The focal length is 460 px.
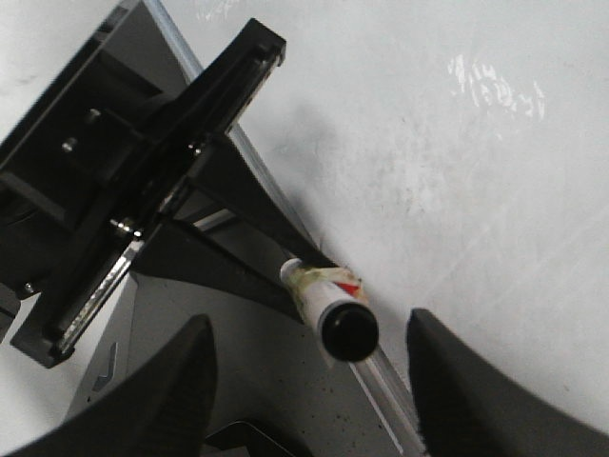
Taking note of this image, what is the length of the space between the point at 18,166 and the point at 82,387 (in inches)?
12.65

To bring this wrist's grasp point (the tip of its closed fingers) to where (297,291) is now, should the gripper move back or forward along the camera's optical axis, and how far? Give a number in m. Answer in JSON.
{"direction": "forward", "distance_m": 0.057}

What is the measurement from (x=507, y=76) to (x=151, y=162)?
153 mm

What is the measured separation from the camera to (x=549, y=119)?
7.51 inches

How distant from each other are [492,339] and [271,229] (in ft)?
0.36

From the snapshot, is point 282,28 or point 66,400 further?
point 66,400

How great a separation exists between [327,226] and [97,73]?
0.519ft

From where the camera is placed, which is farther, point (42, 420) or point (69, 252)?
point (42, 420)

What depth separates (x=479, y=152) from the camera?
0.21 meters

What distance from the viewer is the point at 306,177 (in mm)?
303

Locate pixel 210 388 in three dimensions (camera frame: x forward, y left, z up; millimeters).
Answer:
(102, 21, -37)

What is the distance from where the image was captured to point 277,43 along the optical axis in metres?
0.20

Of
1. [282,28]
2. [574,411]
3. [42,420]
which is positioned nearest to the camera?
[574,411]

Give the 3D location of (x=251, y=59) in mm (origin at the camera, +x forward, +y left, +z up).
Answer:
(195, 24, 66)

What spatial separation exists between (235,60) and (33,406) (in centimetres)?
36.6

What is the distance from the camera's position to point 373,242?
0.850 ft

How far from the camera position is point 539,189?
7.61 inches

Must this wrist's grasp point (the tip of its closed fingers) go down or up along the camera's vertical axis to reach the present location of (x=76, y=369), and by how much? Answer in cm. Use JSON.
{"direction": "down", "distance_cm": 10.0}

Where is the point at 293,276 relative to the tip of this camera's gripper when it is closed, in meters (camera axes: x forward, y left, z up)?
(0.066, 0.006, 0.009)

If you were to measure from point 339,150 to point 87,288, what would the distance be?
16.1 cm

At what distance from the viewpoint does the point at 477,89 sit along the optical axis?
8.45 inches

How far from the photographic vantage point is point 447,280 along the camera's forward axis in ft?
0.74

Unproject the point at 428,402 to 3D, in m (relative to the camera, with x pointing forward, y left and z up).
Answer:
(0.093, -0.024, -0.036)

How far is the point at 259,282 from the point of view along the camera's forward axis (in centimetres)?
18.0

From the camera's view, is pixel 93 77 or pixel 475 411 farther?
pixel 93 77

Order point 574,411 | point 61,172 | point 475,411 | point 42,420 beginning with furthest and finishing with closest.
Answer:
point 42,420 → point 574,411 → point 61,172 → point 475,411

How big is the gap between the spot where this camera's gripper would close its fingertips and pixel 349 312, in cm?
2.3
